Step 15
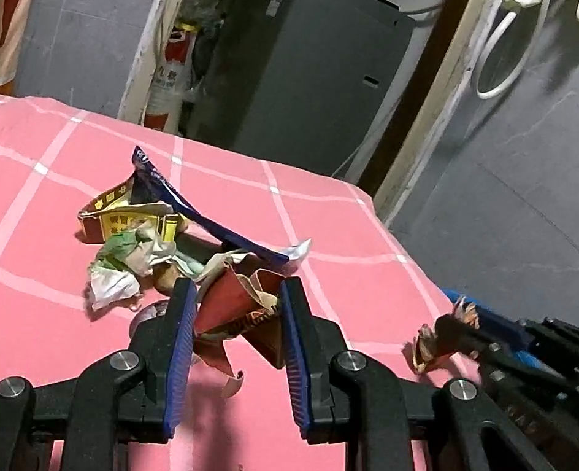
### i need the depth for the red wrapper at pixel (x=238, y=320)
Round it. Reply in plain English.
The distance from the camera to the red wrapper at pixel (x=238, y=320) is 12 centimetres.

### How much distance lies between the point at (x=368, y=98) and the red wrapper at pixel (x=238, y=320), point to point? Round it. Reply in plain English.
Measured in 3D, the distance from the point at (x=368, y=98) to the red wrapper at pixel (x=238, y=320) is 126 centimetres.

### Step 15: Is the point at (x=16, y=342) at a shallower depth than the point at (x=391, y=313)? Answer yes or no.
yes

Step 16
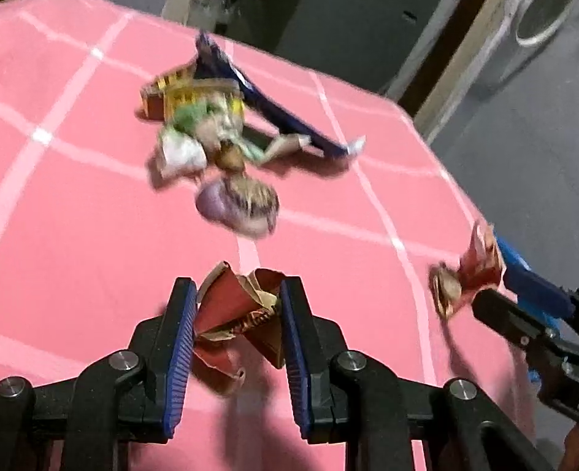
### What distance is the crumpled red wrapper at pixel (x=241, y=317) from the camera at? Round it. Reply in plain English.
From the lens, the crumpled red wrapper at pixel (x=241, y=317) is about 12 centimetres away.

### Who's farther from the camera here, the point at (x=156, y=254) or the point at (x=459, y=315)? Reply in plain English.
Of the point at (x=156, y=254) and the point at (x=459, y=315), the more distant from the viewpoint is the point at (x=459, y=315).

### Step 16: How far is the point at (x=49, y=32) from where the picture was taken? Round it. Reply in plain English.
The point at (x=49, y=32) sits 19 centimetres from the camera.

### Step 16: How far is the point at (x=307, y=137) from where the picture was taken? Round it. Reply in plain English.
The point at (x=307, y=137) appears at a camera distance of 23 centimetres.

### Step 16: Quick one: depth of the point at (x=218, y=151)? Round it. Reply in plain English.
The camera sees the point at (x=218, y=151) at a depth of 20 centimetres.

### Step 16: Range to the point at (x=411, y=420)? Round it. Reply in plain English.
The point at (x=411, y=420) is at a depth of 7 centimetres.

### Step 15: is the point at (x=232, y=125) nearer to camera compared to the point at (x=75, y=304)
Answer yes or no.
no

